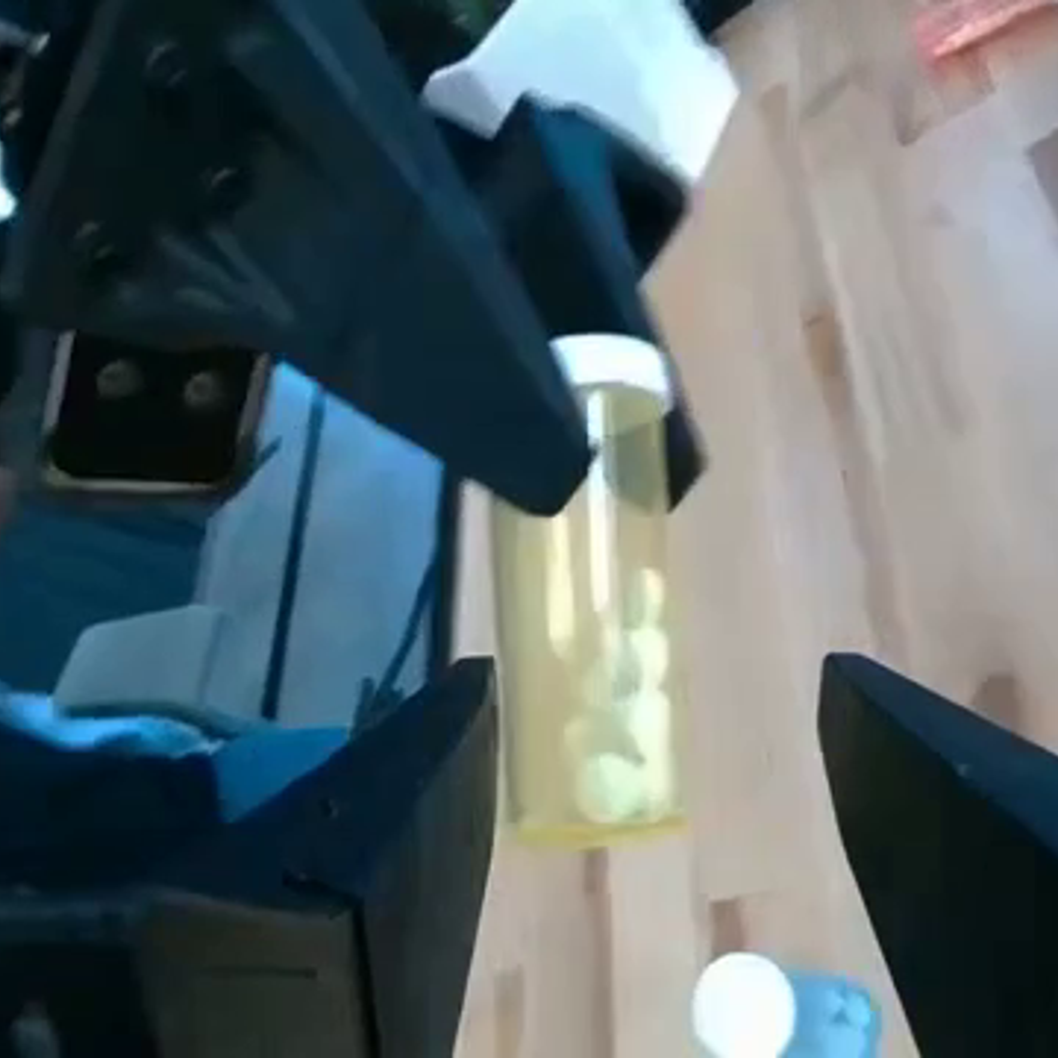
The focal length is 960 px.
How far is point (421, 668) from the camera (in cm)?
48.4
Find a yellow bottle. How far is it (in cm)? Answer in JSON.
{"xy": [580, 562], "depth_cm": 12.4}
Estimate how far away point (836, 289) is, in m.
0.41
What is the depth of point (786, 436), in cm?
39.6
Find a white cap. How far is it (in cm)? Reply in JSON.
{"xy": [745, 988], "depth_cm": 24.7}
